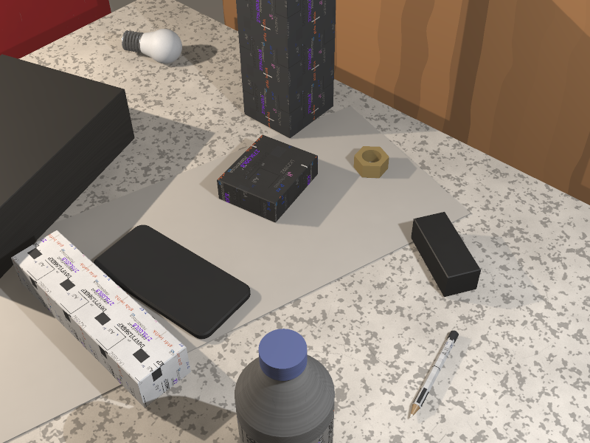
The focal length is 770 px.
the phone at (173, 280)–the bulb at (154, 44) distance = 14 in
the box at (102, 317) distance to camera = 26 in
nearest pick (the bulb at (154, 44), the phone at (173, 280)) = The phone
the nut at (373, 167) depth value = 32 in
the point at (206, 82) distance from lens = 37 in
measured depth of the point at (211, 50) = 39 in
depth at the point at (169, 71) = 38 in
